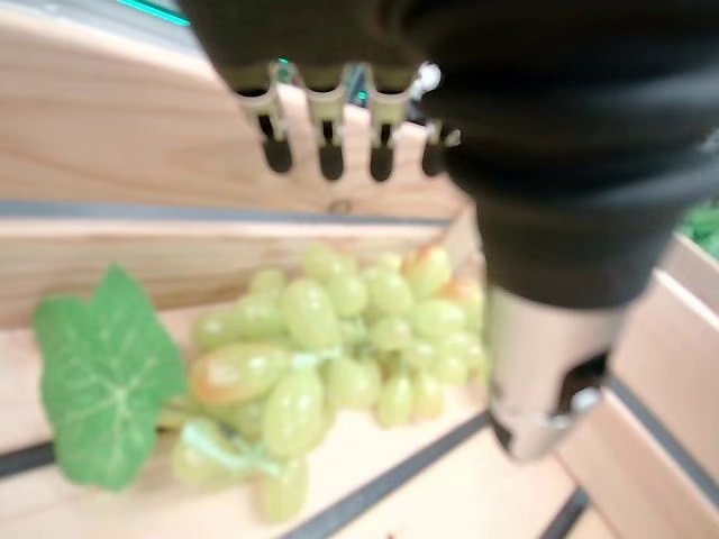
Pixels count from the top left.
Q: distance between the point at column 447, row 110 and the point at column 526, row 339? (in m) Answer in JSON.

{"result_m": 0.050}

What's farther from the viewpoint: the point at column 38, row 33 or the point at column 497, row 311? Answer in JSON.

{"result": "point at column 38, row 33"}

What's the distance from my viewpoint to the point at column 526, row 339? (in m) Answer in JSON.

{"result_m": 0.078}

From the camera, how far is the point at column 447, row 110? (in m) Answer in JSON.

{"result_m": 0.057}

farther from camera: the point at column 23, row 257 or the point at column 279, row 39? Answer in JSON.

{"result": "point at column 23, row 257"}

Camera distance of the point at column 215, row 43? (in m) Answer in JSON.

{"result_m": 0.073}

